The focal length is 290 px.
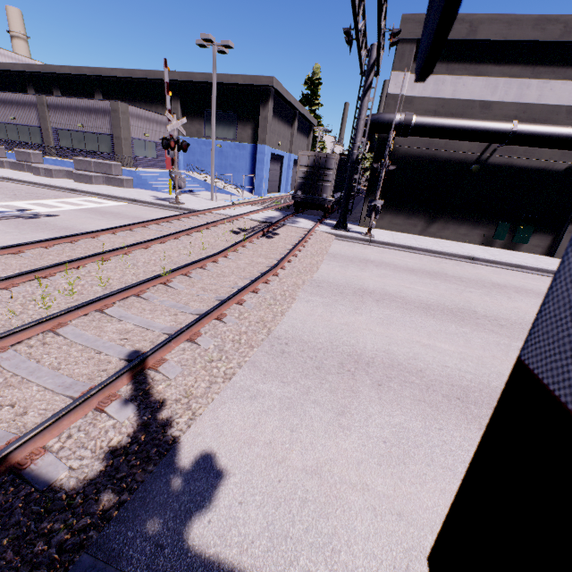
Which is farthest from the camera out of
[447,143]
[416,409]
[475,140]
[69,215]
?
[447,143]

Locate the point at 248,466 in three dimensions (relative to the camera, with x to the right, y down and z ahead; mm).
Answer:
(-424, 2067, 3266)

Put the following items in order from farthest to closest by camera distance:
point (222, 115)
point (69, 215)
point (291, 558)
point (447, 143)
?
point (222, 115) > point (447, 143) > point (69, 215) > point (291, 558)

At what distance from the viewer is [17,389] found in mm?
3652

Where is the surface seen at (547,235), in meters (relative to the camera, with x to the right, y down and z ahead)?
(14.91, -2.88, 16.31)

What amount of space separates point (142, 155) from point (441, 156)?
2551cm

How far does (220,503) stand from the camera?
113 inches

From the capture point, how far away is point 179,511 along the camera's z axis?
109 inches

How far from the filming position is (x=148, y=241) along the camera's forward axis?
9844 millimetres

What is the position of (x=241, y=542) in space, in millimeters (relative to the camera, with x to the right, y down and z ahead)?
(-404, 2336, 2609)

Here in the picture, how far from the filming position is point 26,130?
89.4 ft

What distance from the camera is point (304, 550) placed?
261 cm

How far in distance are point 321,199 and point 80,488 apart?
1781 centimetres

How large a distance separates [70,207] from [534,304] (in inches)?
825

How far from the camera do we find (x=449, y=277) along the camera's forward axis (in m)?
11.3

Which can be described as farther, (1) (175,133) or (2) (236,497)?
(1) (175,133)

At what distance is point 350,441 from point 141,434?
2.57 m

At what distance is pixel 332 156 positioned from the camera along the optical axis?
58.2 ft

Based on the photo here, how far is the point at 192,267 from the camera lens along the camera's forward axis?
836 centimetres

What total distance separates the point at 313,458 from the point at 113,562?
2.08m

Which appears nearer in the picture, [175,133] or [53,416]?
[53,416]

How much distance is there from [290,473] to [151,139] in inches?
1264

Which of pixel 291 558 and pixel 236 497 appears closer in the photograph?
pixel 291 558
